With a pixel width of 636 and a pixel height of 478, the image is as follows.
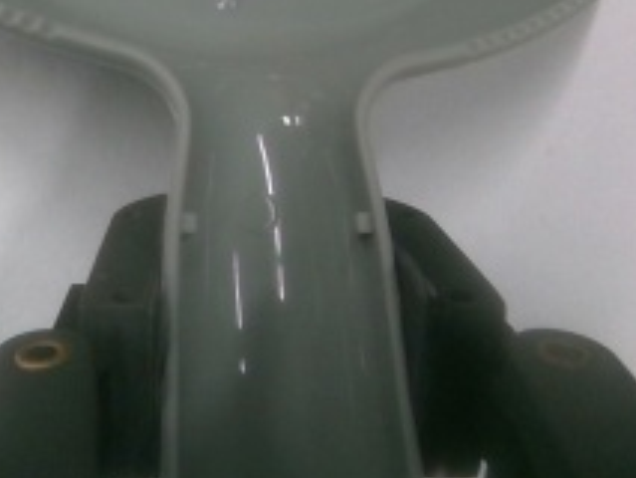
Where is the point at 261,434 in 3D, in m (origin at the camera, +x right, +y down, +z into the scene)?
(-0.007, 0.022, 0.075)

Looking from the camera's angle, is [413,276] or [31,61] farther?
[31,61]

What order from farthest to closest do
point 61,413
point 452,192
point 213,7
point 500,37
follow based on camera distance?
point 452,192
point 213,7
point 500,37
point 61,413

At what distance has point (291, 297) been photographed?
82mm

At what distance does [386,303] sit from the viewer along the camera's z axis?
0.274 feet

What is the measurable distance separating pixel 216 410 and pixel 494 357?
0.032 metres

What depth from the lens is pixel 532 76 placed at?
180 millimetres

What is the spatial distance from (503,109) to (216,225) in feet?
0.364

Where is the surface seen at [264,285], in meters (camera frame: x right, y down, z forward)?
(-0.007, 0.006, 0.083)

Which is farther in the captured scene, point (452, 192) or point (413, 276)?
point (452, 192)

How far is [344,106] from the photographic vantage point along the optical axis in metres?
0.098

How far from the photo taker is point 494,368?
2.97 inches

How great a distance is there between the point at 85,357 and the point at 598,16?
178 millimetres

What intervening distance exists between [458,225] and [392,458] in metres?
0.093

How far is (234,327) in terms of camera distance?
80 millimetres

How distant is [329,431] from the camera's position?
7.6cm

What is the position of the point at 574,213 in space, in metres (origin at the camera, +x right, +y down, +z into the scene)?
(0.062, -0.007, 0.174)

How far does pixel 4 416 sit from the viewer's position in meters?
0.058

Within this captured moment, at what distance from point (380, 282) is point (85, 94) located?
0.257ft

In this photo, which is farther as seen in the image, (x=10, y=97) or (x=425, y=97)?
(x=425, y=97)

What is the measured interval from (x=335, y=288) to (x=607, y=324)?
108 mm

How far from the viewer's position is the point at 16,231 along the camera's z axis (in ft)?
0.410

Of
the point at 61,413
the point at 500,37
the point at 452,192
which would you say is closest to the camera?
the point at 61,413
